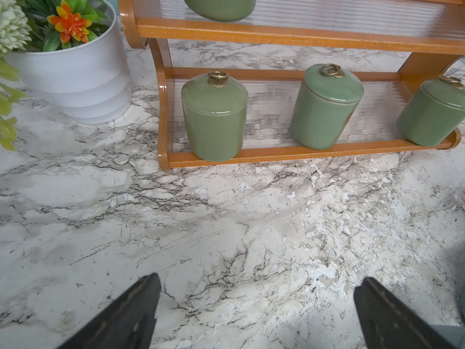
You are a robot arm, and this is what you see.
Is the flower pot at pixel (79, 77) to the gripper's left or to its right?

Left

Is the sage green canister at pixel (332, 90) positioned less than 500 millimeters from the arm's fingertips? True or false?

True

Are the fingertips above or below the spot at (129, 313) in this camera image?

Above

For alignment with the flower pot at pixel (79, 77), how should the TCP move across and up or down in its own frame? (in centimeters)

19.7 centimeters left, 6.5 centimeters up

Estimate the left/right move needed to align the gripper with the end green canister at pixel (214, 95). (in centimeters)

4.3 centimeters left

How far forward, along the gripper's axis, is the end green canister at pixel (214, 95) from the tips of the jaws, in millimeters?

166 millimeters

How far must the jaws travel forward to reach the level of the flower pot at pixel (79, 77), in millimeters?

189 millimeters

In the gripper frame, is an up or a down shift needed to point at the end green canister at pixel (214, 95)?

Up

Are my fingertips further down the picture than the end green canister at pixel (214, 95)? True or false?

True

